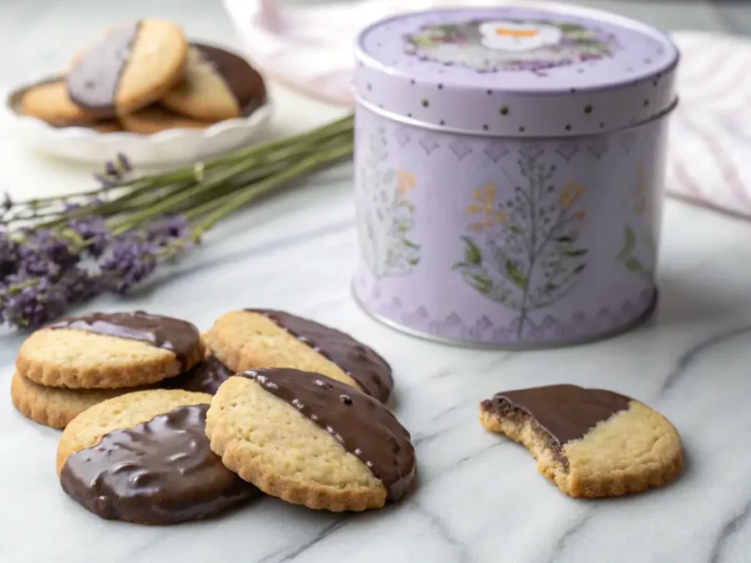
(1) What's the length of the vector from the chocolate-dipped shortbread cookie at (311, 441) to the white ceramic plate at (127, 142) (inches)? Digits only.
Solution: 10.8
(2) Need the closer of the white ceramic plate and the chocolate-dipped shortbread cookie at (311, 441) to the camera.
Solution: chocolate-dipped shortbread cookie
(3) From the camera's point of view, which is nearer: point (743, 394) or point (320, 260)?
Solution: point (743, 394)
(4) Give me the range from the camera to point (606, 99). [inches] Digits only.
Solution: 22.9
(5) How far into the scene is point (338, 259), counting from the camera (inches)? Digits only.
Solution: 27.9
